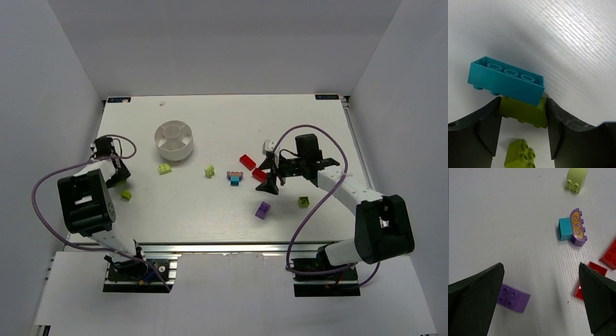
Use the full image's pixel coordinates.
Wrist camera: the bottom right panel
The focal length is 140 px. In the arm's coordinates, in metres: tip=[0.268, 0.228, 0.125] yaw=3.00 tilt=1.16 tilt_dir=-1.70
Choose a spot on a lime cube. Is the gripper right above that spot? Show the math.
Lime cube: pixel (576, 176)
Spot straight below the gripper: (544, 276)
Offset right in the image ≈ 0.058 m
Offset up in the image ≈ 0.178 m
Image right, in the arm's axes = (cos(yaw), sin(yaw)) = (cos(3.00), sin(3.00)) = (-0.990, 0.141)
Image up, in the arm's axes = (-sin(yaw), cos(yaw)) = (-0.141, -0.990)
Move = offset right · image right + offset up · image up = 0.058 · (-0.990, 0.141) + 0.178 · (-0.141, -0.990) = (-0.083, -0.168) m
Goal = tip + move = (0.268, 0.228) + (-0.083, -0.168) = (0.185, 0.060) m
Length of the move = √((-0.083)² + (-0.168)²) = 0.187 m
Lined up (within 0.02 m)? 0.187 ≥ 0.02, so no
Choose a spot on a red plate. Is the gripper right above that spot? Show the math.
Red plate: pixel (598, 268)
Spot straight below the gripper: (544, 276)
Offset right in the image ≈ 0.089 m
Offset up in the image ≈ 0.013 m
Image right, in the arm's axes = (cos(yaw), sin(yaw)) = (cos(3.00), sin(3.00)) = (-0.990, 0.141)
Image up, in the arm's axes = (-sin(yaw), cos(yaw)) = (-0.141, -0.990)
Move = offset right · image right + offset up · image up = 0.089 · (-0.990, 0.141) + 0.013 · (-0.141, -0.990) = (-0.090, 0.000) m
Goal = tip + move = (0.268, 0.228) + (-0.090, 0.000) = (0.178, 0.228) m
Length of the move = √((-0.090)² + 0.000²) = 0.090 m
Lined up (within 0.02 m)? 0.090 ≥ 0.02, so no
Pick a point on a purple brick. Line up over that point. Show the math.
Purple brick: pixel (512, 297)
Spot straight below the gripper: (544, 276)
Offset right in the image ≈ -0.051 m
Offset up in the image ≈ -0.034 m
Image right, in the arm's axes = (cos(yaw), sin(yaw)) = (cos(3.00), sin(3.00)) = (-0.990, 0.141)
Image up, in the arm's axes = (-sin(yaw), cos(yaw)) = (-0.141, -0.990)
Move = offset right · image right + offset up · image up = -0.051 · (-0.990, 0.141) + (-0.034) · (-0.141, -0.990) = (0.055, 0.026) m
Goal = tip + move = (0.268, 0.228) + (0.055, 0.026) = (0.323, 0.254) m
Length of the move = √(0.055² + 0.026²) = 0.061 m
Lined up already (within 0.02 m)? 0.061 ≥ 0.02, so no
